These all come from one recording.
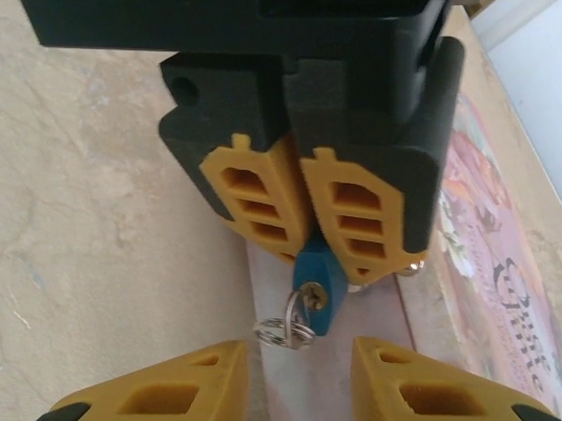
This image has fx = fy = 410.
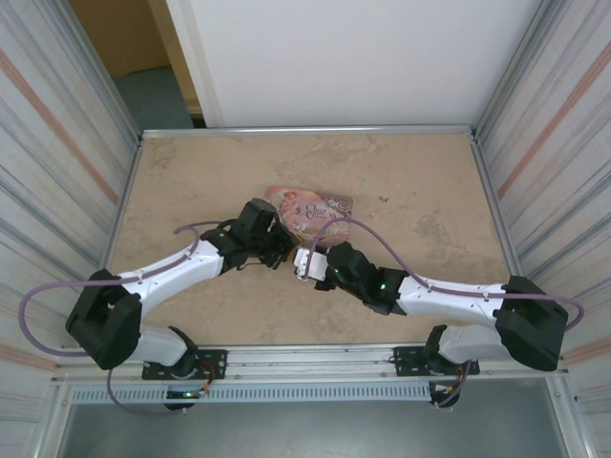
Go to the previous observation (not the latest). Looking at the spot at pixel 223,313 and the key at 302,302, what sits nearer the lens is the key at 302,302.
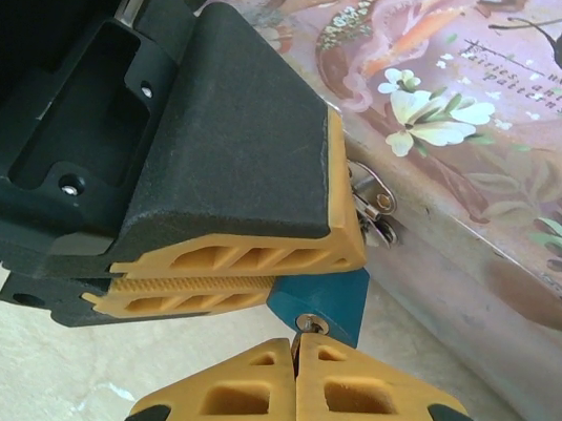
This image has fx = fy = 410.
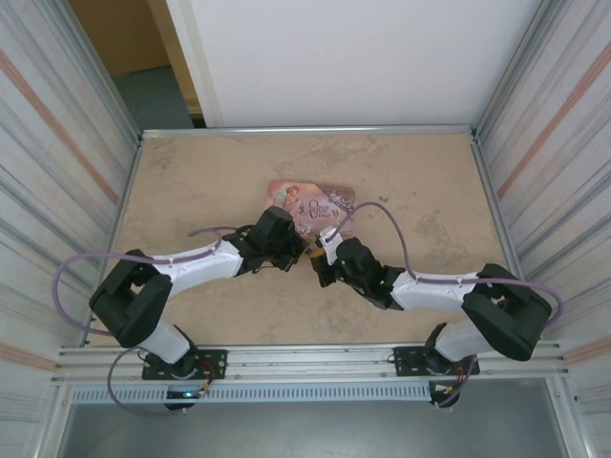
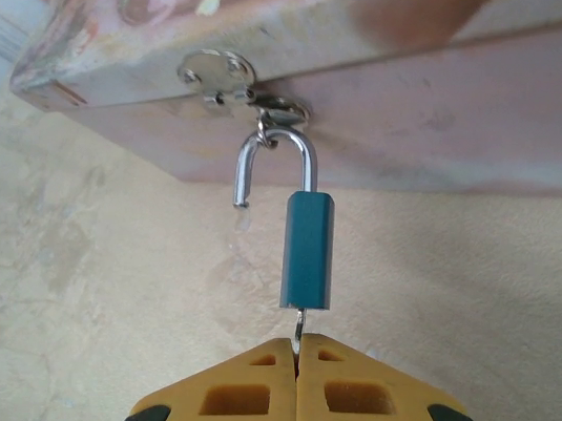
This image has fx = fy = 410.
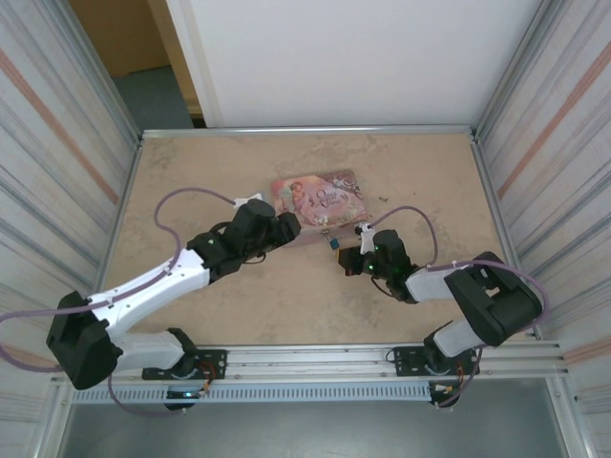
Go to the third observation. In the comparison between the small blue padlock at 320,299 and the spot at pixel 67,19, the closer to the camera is the spot at pixel 67,19.
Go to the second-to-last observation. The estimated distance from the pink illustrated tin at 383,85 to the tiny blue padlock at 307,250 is 3.8 centimetres.
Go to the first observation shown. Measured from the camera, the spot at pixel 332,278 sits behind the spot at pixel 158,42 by 4.1 centimetres.
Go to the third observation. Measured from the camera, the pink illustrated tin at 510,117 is 11.0 centimetres away.
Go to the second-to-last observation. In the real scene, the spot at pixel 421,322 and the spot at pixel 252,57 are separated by 8.8 centimetres, point to point.
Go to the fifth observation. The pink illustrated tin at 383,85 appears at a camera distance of 8.6 centimetres.
